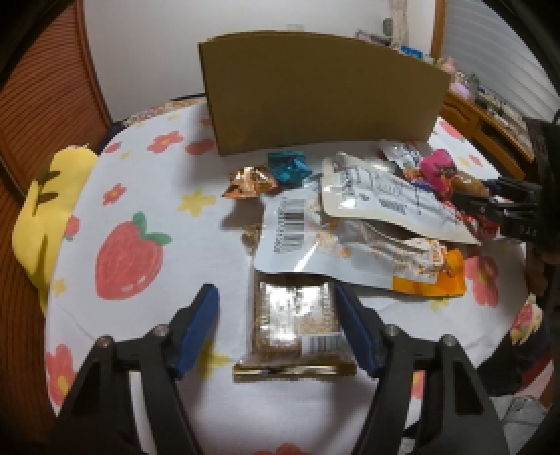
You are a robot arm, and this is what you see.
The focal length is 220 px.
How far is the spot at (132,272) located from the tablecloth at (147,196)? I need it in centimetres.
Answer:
8.2 cm
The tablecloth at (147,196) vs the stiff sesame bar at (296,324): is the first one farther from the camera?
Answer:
yes
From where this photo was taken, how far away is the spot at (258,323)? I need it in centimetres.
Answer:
9.7 cm
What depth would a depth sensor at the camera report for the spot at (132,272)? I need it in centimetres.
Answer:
13.3 cm
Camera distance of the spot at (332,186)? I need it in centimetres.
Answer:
13.1 cm
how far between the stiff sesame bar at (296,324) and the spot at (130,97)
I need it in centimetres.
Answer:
223.9 cm
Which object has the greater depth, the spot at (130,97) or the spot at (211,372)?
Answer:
the spot at (130,97)
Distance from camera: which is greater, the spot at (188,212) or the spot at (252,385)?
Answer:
the spot at (188,212)
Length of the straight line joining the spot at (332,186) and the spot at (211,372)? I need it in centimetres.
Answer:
13.4 cm
